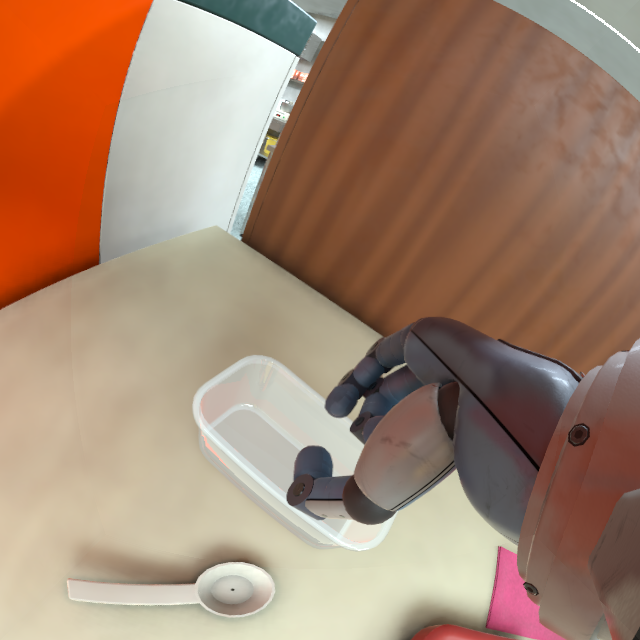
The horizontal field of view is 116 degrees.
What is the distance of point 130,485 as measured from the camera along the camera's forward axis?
0.178 m

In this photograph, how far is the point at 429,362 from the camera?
3.65 inches

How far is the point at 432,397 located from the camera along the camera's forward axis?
0.249 feet

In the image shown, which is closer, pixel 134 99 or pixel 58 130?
pixel 58 130

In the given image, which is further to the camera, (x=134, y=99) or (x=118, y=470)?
(x=134, y=99)

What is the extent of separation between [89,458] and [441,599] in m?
0.314

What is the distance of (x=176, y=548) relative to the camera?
16.0cm

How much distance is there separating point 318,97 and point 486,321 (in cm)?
38.3

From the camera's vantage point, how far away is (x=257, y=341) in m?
0.345

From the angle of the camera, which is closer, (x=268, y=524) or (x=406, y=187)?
(x=268, y=524)

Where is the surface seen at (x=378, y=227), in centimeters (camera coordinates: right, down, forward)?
(7.8, -12.4, 40.7)

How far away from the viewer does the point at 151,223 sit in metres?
0.522

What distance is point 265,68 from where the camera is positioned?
48.2cm

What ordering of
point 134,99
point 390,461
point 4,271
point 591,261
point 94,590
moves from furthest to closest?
point 134,99 > point 591,261 > point 4,271 > point 94,590 > point 390,461

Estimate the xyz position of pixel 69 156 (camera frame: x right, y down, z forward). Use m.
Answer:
(-0.246, -0.160, 0.213)

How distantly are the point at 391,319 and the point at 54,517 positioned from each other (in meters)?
0.452

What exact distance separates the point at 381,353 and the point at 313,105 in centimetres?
38.1

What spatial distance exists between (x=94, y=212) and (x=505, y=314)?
0.532 meters

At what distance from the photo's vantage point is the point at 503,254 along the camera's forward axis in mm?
350

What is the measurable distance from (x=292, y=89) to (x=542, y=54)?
5253 mm

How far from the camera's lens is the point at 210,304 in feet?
1.167

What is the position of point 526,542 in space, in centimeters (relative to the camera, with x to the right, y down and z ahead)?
(3.7, 4.0, 3.8)

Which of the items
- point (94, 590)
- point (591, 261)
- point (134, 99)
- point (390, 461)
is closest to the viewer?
point (390, 461)
